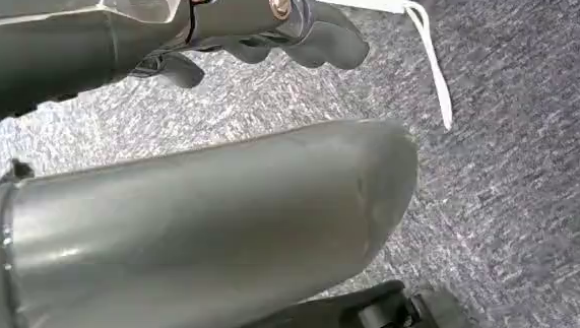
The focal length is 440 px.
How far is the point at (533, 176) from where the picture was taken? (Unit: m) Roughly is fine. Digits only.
0.56
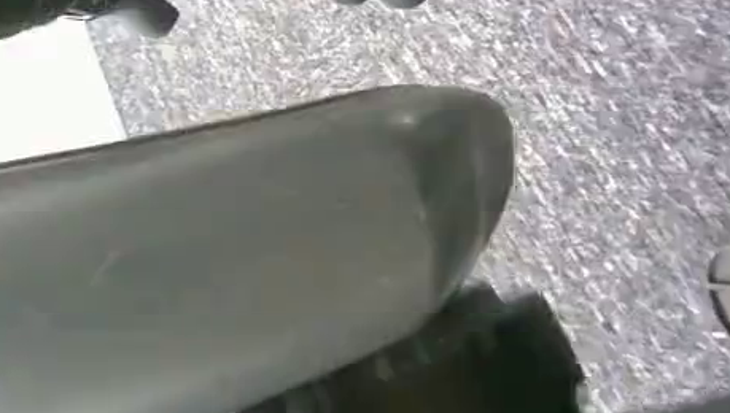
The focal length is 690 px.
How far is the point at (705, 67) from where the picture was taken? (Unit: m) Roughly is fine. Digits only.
0.54
